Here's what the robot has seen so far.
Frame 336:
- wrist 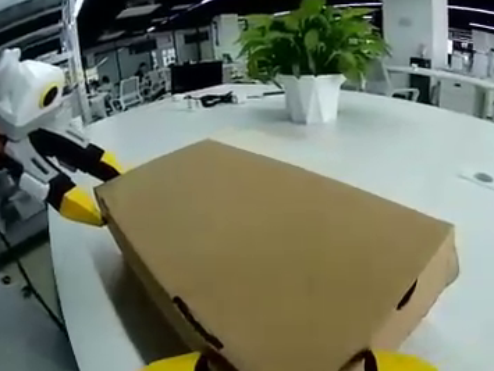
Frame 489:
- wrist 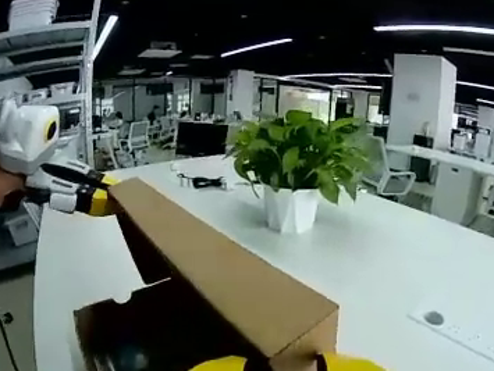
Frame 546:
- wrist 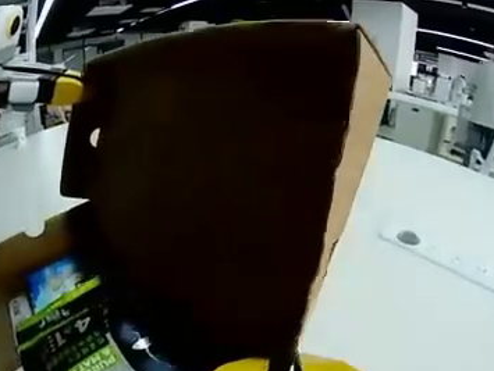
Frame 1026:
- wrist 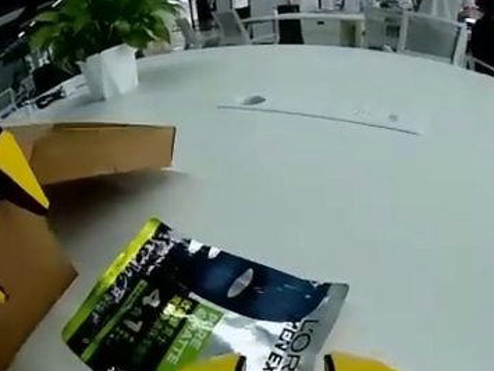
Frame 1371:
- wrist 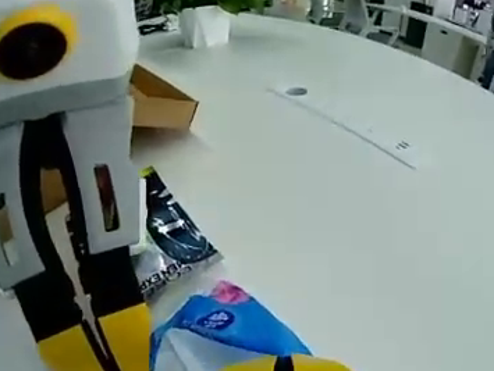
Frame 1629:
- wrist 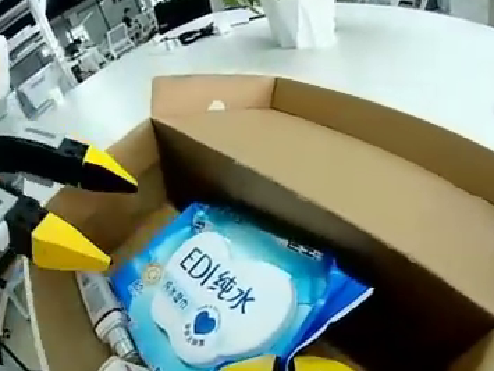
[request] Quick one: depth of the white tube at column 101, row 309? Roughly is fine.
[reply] 193 millimetres.
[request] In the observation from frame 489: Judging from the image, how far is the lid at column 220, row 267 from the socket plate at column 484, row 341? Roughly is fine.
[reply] 491 millimetres.
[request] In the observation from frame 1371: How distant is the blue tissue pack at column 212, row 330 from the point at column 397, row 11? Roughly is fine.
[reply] 3707 millimetres.
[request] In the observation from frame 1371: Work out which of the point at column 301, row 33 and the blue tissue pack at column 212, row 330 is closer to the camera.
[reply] The blue tissue pack at column 212, row 330.
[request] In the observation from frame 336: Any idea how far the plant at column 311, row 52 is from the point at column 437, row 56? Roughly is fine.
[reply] 5491 millimetres.
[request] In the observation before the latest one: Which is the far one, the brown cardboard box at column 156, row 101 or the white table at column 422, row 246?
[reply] The brown cardboard box.
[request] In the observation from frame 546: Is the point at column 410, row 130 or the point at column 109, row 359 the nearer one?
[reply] The point at column 109, row 359.
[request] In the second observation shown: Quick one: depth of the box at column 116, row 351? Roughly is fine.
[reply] 329 millimetres.
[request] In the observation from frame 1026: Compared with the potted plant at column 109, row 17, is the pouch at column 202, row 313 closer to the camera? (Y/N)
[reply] Y.
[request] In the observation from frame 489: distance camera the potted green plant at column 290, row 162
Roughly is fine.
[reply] 629 millimetres.
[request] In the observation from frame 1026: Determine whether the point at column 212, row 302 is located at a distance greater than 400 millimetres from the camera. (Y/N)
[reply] N.
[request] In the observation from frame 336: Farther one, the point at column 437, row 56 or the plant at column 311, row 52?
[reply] The point at column 437, row 56.
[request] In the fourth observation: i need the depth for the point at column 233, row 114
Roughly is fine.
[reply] 422 millimetres.
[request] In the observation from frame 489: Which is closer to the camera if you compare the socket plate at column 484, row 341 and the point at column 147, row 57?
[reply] The socket plate at column 484, row 341.
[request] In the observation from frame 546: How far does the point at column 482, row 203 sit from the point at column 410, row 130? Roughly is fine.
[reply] 2597 millimetres.
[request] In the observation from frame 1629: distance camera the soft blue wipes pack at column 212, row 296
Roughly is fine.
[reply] 157 millimetres.
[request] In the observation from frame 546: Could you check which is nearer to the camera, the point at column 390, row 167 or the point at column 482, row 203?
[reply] The point at column 482, row 203.
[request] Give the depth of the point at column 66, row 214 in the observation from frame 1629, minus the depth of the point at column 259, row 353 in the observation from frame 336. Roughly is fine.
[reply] 133 millimetres.
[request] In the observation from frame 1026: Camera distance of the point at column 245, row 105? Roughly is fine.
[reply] 450 millimetres.
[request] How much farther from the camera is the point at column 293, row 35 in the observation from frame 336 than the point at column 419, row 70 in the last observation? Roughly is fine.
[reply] 241 millimetres.
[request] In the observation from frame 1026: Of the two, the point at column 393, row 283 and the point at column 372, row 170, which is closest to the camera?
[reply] The point at column 393, row 283.
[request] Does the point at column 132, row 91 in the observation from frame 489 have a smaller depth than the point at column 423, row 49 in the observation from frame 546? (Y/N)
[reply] N.
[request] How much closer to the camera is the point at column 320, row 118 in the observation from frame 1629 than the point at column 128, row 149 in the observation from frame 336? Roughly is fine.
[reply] 471 millimetres.
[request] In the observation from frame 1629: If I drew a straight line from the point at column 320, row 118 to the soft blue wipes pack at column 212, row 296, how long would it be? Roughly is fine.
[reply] 216 millimetres.
